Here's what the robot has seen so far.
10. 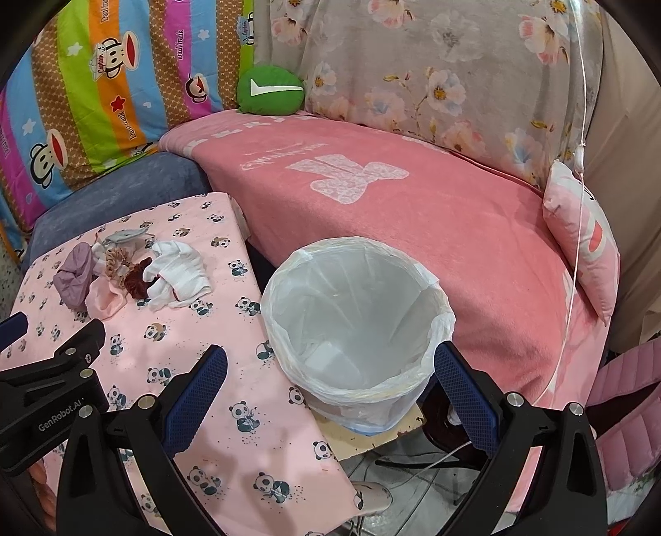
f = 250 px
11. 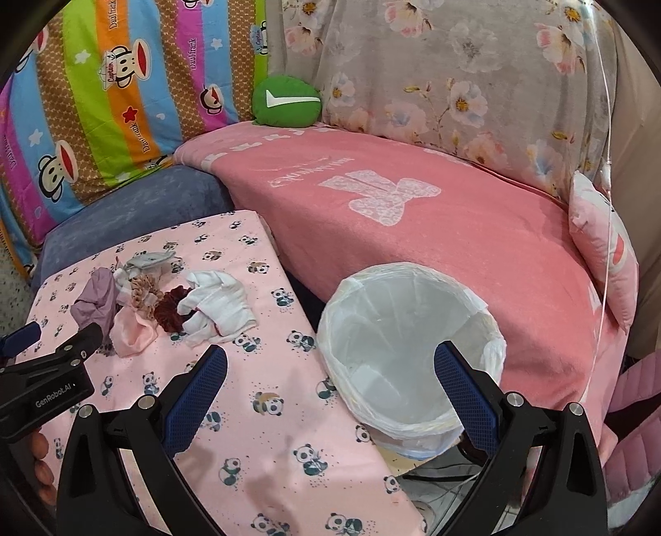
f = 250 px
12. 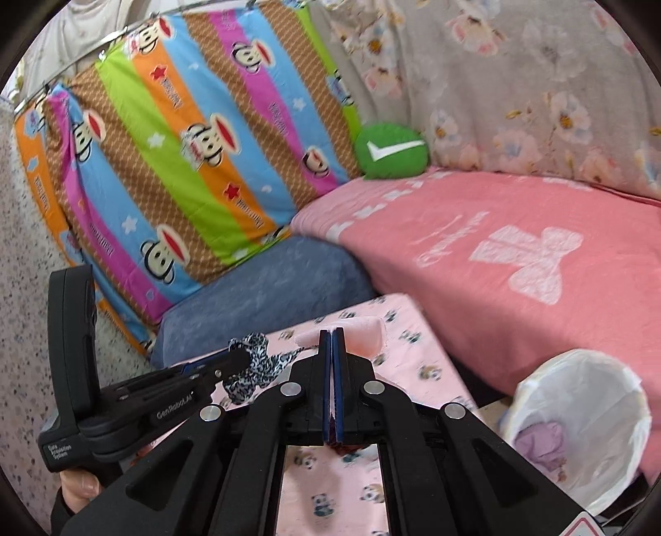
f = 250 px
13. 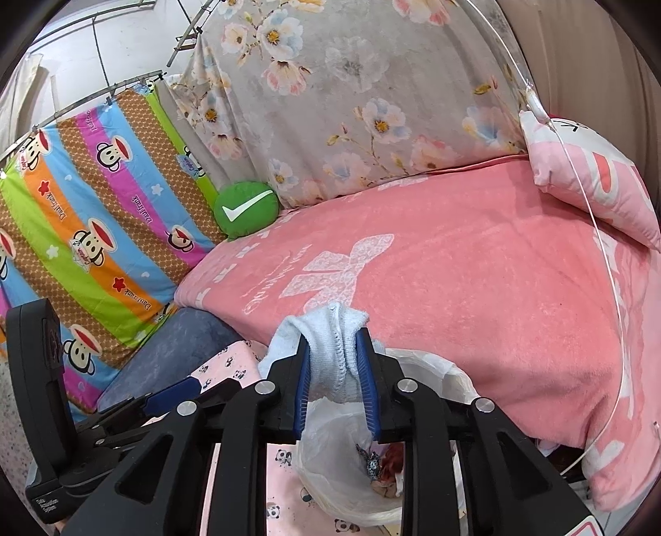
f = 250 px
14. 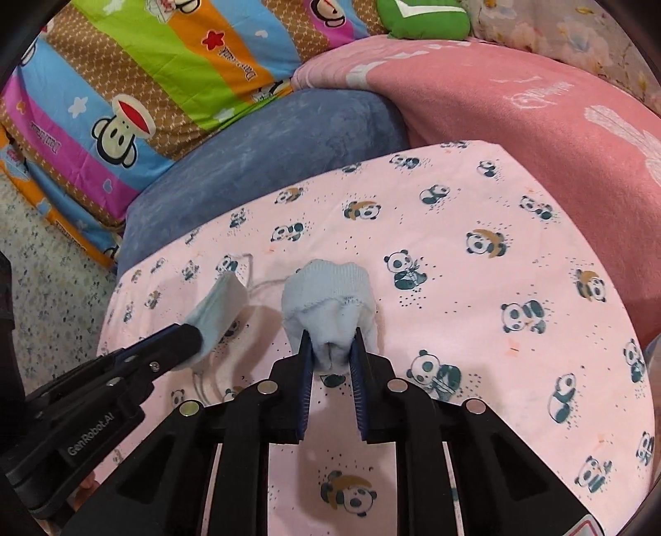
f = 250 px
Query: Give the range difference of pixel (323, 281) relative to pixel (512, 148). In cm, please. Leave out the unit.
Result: -13.9
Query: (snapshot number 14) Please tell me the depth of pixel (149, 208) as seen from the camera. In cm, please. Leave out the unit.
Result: 47.8
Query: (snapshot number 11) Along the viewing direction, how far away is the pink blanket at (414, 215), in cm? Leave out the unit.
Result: 47.9
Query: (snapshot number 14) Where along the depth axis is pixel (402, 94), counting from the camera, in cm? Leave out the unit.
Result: 37.9
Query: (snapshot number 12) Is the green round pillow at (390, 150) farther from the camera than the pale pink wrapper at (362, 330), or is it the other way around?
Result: green round pillow
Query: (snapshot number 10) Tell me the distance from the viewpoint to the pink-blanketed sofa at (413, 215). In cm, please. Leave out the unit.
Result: 45.7
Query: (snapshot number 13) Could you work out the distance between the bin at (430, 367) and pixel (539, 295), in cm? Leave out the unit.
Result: 19.2
